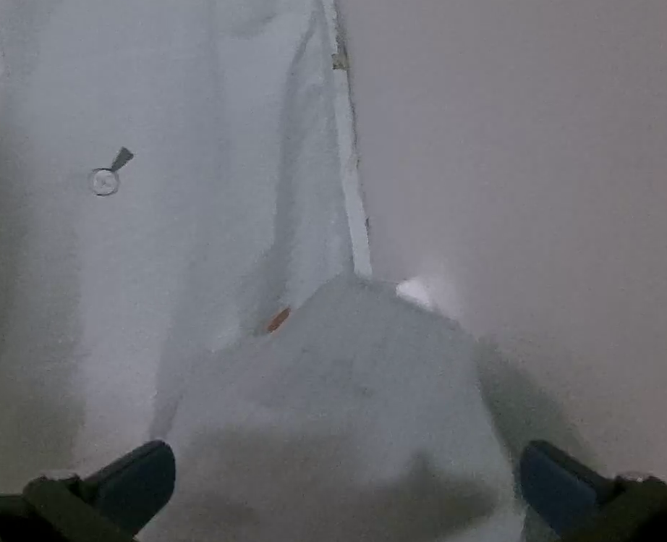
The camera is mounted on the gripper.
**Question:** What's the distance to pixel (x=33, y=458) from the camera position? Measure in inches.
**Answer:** Depth: 18.8 inches.

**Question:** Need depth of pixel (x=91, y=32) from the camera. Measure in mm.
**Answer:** It's about 433 millimeters away.

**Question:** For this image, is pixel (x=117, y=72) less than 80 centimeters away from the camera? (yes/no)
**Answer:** Yes

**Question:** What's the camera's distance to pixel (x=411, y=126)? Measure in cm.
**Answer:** Estimated at 45.4 centimeters.

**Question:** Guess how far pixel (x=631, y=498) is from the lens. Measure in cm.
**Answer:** It's 7.4 centimeters away.

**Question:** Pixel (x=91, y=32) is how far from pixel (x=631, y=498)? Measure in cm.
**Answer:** They're about 52.6 centimeters apart.

